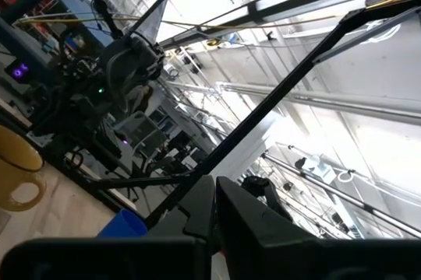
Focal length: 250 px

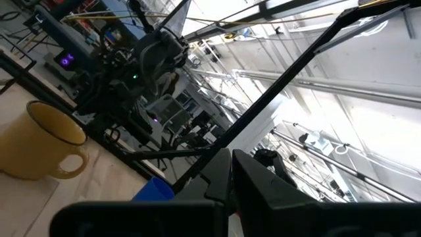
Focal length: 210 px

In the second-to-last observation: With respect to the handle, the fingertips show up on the right side of the frame.
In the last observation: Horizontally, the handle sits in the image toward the left.
